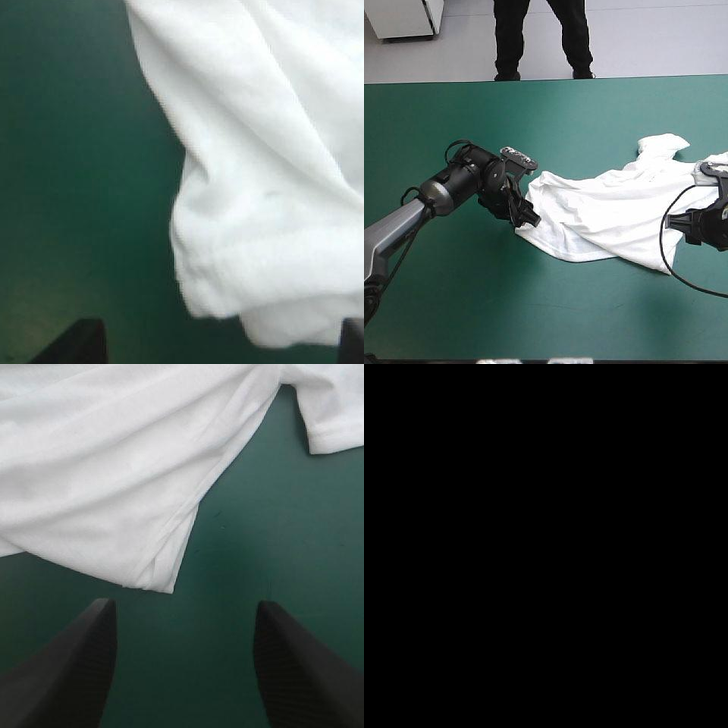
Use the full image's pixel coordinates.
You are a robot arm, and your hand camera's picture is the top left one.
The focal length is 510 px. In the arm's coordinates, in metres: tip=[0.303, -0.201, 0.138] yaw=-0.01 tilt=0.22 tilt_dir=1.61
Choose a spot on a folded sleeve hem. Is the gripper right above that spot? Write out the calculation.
Folded sleeve hem: at (293, 277)
Going straight down, the gripper lands at: (227, 304)
Offset right in the picture ≈ 0.020 m
Offset up in the picture ≈ 0.008 m
Picture right, in the arm's axes = (cos(yaw), sin(yaw)) = (cos(-0.01), sin(-0.01)) = (1.000, -0.010)
Picture up, in the arm's axes = (-sin(yaw), cos(yaw)) = (0.010, 1.000)
Move = offset right * picture right + offset up * picture up = 0.020 * (1.000, -0.010) + 0.008 * (0.010, 1.000) = (0.020, 0.008) m
New position = tip + move = (0.303, -0.201) + (0.020, 0.008) = (0.323, -0.193) m
Length of the move = sqrt(0.020^2 + 0.008^2) = 0.022 m
Lined up (within 0.02 m)? 0.022 >= 0.02, so no
